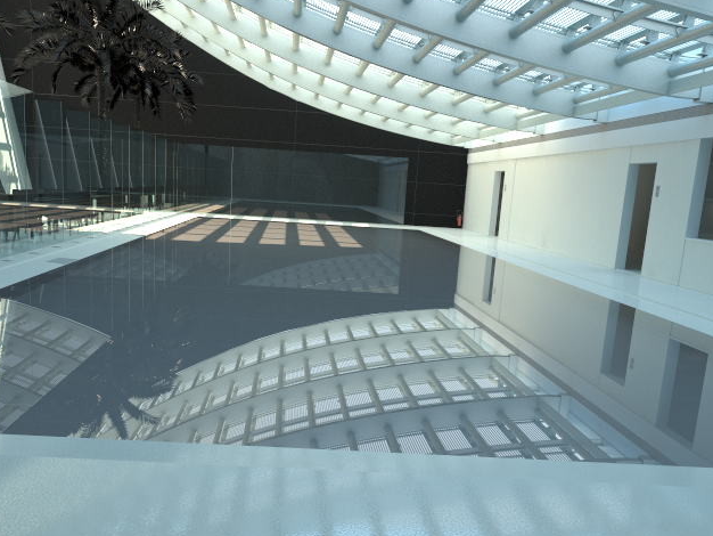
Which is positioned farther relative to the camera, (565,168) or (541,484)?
(565,168)

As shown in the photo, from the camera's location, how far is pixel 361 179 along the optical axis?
41.9 m

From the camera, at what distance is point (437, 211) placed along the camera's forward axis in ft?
143

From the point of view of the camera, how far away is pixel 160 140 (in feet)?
117

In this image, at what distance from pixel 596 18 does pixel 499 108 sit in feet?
44.9

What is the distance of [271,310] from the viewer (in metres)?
11.9

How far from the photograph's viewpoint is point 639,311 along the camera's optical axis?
1448 cm

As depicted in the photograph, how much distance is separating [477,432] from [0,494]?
311cm

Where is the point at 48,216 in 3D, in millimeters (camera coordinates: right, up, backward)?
(-5783, 945, -19171)

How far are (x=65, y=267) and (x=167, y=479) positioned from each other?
11.5 meters

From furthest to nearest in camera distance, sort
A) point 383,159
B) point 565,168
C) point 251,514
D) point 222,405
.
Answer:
1. point 383,159
2. point 565,168
3. point 222,405
4. point 251,514

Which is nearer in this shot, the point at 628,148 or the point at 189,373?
the point at 189,373

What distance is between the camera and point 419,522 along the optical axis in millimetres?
4294

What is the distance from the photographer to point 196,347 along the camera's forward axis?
8.93 metres

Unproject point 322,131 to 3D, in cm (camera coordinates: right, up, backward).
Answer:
(-139, 541, -4292)

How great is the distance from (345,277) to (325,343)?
739 cm

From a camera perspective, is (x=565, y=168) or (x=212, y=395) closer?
(x=212, y=395)

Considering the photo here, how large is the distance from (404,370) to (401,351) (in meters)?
0.98

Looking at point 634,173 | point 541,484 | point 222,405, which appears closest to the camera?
point 541,484

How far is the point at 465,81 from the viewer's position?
2440cm

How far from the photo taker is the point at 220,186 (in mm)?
41519

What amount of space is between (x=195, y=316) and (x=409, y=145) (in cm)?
3292

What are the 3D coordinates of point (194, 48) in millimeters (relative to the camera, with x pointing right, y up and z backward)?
(-6495, 8511, -42323)
